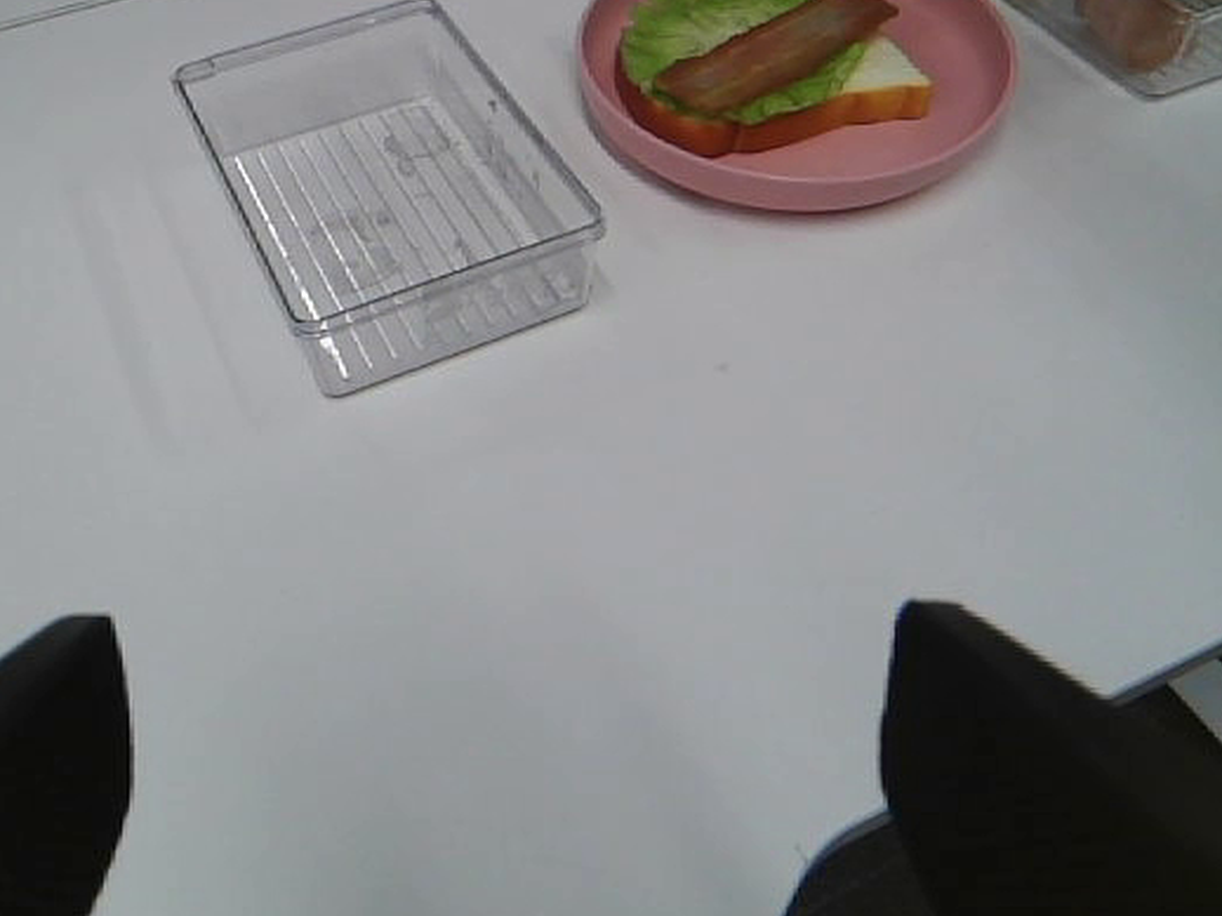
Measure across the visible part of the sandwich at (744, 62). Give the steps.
True size ≈ 13.4 cm
Opposite edges: (617, 90), (882, 33)
Apparent size = √((882 - 617)² + (90 - 33)²) = 271 px
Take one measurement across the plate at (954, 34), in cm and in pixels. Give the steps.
True size ≈ 20.4 cm
Opposite edges: (580, 70), (1015, 70)
Apparent size = 1015 - 580 = 435 px
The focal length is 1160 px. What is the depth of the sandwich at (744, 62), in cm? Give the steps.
Distance = focal length · true size / apparent size = 1160 · 13.4 / 271 = 57.4 cm
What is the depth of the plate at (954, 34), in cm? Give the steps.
Distance = focal length · true size / apparent size = 1160 · 20.4 / 435 = 54.4 cm
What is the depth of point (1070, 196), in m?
0.534
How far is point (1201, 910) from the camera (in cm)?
7.2
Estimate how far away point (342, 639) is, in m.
0.400
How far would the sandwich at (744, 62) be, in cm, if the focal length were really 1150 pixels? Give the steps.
Distance = focal length · true size / apparent size = 1150 · 13.4 / 271 = 56.9 cm
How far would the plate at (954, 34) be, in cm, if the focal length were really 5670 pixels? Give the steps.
Distance = focal length · true size / apparent size = 5670 · 20.4 / 435 = 265.9 cm
